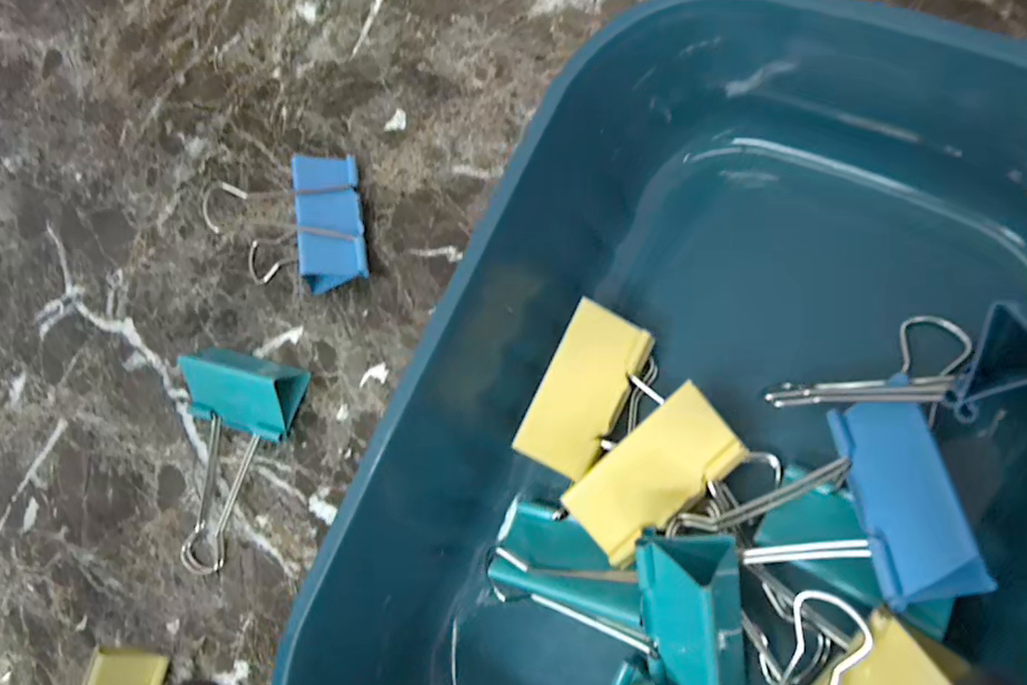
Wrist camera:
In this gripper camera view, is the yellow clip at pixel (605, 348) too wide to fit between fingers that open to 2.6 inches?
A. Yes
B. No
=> B.
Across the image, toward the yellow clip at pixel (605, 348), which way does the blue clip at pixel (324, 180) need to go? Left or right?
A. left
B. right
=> B.
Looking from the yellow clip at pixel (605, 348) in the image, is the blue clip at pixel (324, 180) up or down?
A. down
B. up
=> B.
